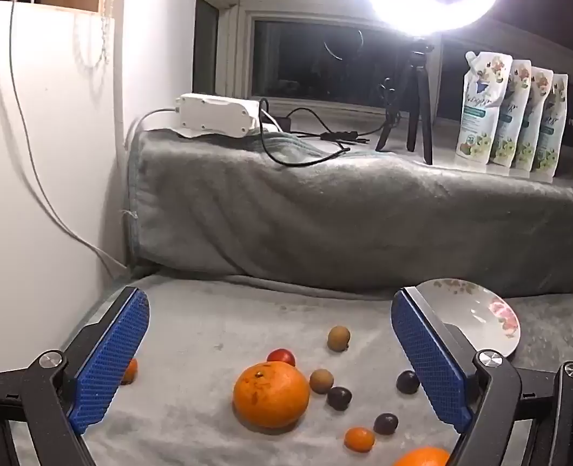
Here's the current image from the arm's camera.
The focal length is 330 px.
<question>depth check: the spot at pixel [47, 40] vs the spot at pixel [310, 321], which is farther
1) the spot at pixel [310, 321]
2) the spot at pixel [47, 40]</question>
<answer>1</answer>
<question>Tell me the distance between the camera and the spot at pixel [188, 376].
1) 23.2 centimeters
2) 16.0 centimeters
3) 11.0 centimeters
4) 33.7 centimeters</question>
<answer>4</answer>
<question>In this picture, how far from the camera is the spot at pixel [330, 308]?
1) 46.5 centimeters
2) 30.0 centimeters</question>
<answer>1</answer>
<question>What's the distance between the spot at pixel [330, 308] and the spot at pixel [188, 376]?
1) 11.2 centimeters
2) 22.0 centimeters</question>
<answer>2</answer>
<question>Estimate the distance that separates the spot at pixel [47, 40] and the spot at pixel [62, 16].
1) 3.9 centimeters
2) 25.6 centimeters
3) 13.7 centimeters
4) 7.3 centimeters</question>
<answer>1</answer>
